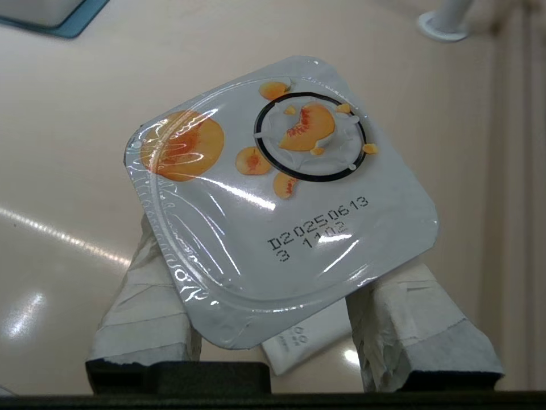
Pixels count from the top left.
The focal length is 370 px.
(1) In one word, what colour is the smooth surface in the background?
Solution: Beige
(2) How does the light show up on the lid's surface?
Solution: As bright, shiny reflections
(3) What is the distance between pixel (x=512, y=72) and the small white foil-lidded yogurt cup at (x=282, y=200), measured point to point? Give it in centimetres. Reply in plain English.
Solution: Straight-line distance, pixel (x=512, y=72) to the small white foil-lidded yogurt cup at (x=282, y=200): 39.3cm.
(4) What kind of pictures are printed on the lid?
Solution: Orange peaches and peach pieces
